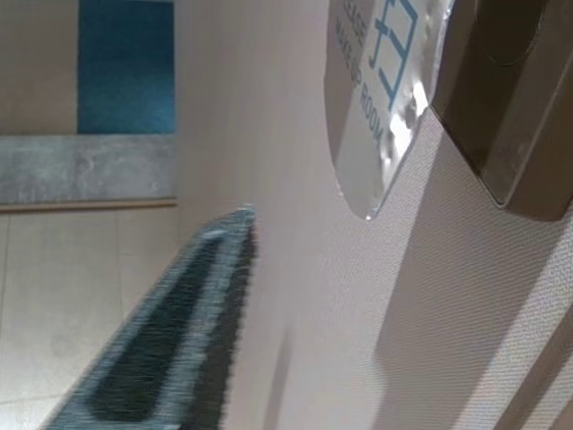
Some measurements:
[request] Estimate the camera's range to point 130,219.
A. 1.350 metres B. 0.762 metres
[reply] A
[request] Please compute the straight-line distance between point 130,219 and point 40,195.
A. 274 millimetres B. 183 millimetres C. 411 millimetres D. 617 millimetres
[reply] B
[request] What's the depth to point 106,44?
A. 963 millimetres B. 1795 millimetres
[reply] B
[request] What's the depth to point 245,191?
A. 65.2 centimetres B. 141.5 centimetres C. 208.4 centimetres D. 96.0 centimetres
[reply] A
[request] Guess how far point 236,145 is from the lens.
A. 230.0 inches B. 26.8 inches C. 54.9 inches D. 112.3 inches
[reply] B
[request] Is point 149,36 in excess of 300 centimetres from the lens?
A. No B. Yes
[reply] A
